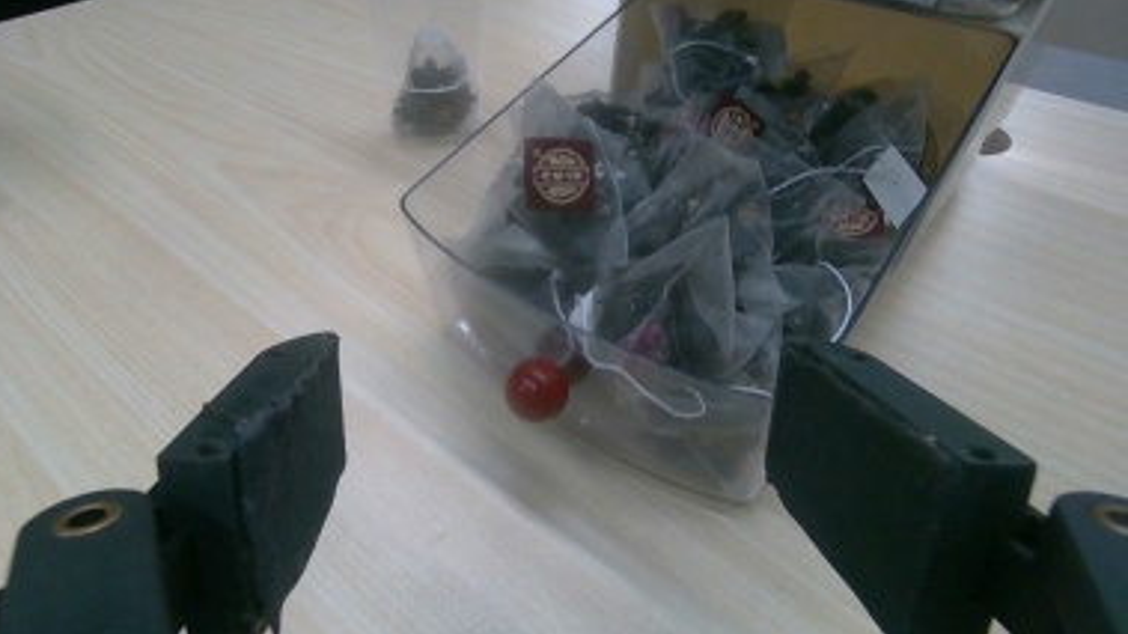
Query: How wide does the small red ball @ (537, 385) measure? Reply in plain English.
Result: Roughly 1.6 cm.
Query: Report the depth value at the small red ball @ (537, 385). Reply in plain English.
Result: Somewhere near 17.1 cm.
